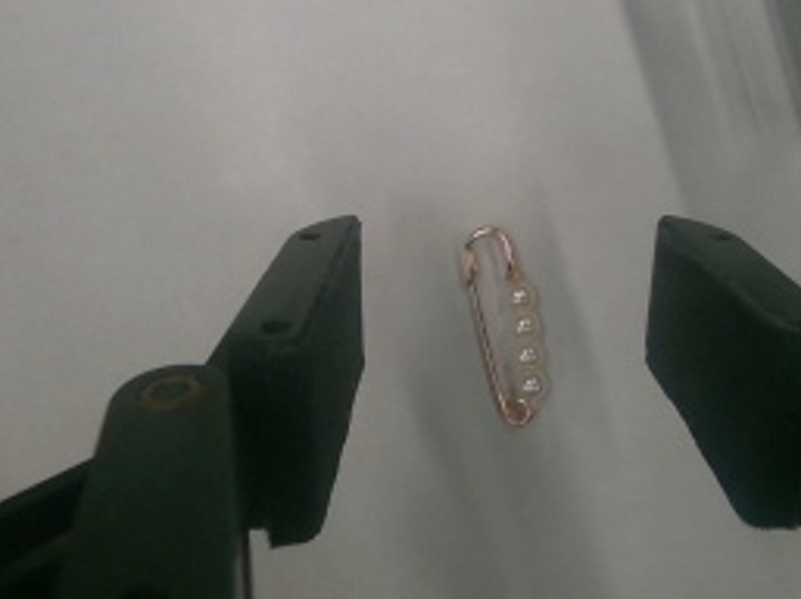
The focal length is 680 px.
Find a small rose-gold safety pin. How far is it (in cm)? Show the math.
Position in the image: (503, 326)
Endpoints: (484, 226), (532, 416)
Apparent span = sqrt((532 - 484)^2 + (416 - 226)^2) = 196 px
Real span ≈ 3.8 cm
Distance from the camera = focal length * real span / apparent span = 680 * 3.8 / 196 = 13.2 cm
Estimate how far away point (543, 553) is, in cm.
13.0
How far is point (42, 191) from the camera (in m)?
0.131
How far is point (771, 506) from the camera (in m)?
0.069
